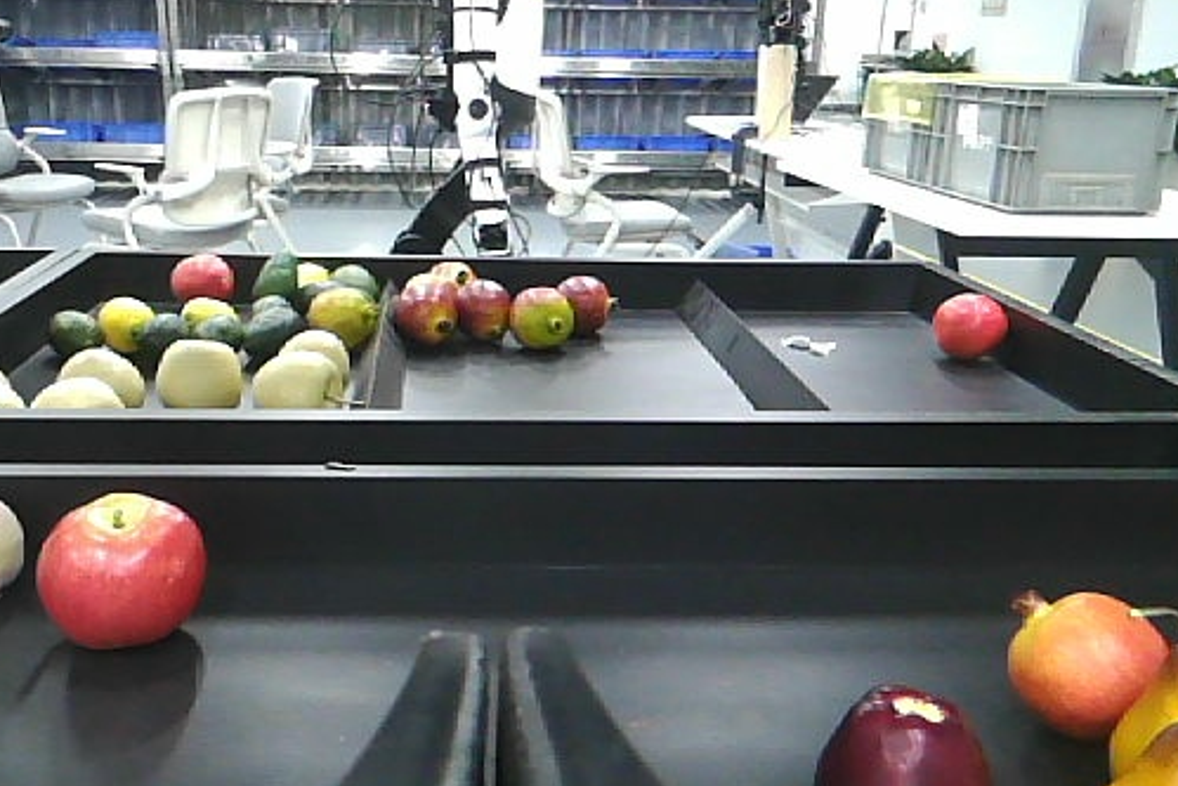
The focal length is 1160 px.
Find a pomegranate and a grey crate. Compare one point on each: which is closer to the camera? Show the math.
Pomegranate: at (1084, 659), depth ≈ 62.4 cm
Grey crate: at (1021, 133), depth ≈ 213.4 cm
Comparison: 62.4 < 213.4
Answer: pomegranate
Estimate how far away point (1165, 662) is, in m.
0.573
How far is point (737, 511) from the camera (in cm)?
85.2
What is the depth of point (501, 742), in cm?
11.2
